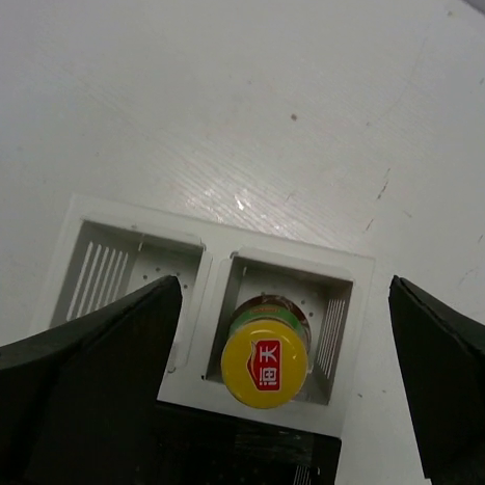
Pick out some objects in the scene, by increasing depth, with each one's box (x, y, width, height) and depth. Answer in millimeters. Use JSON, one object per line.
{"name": "jar with yellow lid", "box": [221, 295, 91, 114], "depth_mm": 152}
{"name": "black plastic object", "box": [135, 402, 206, 83], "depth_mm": 225}
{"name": "white plastic basket", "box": [31, 196, 343, 241], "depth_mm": 276}

